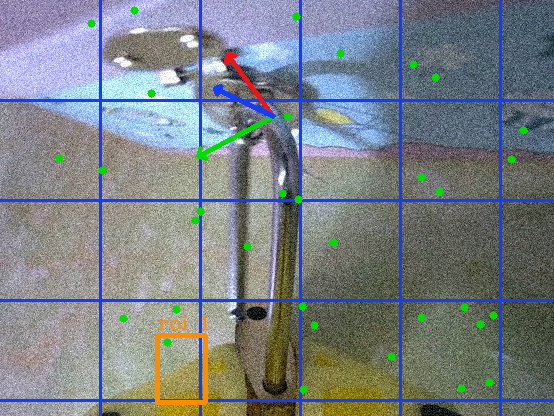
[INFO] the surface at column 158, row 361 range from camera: 13.9 cm
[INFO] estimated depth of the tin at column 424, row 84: 6.4 cm
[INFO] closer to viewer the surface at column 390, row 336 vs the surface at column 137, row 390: the surface at column 137, row 390
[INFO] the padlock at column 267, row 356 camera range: 7.9 cm
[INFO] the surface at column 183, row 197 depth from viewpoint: 14.6 cm
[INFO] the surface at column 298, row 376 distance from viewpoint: 7.5 cm
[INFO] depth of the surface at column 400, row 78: 6.4 cm
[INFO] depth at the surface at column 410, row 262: 9.7 cm
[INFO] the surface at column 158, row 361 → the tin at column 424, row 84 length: 12.3 cm
